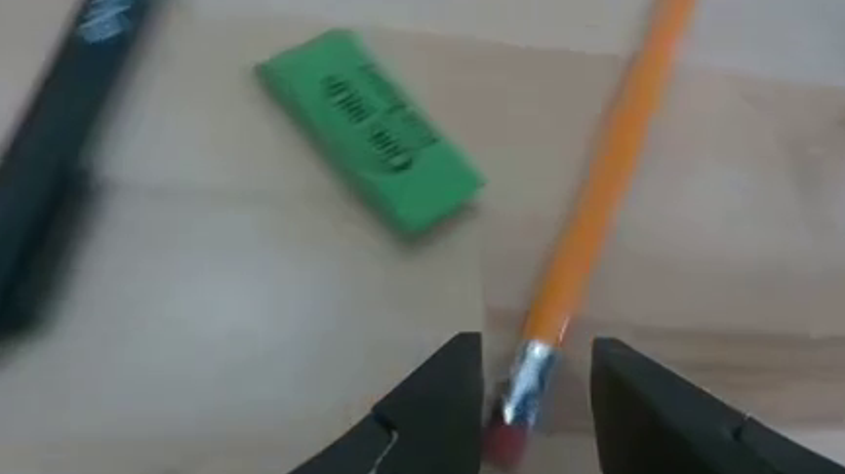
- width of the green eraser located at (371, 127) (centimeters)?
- Approximately 1.9 centimeters.
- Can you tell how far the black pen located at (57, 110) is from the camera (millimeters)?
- Approximately 101 millimeters.
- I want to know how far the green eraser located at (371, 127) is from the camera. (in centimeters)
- Approximately 11.2 centimeters.
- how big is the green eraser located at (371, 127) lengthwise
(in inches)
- Approximately 1.6 inches.
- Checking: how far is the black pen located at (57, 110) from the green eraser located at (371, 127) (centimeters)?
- Approximately 5.0 centimeters.
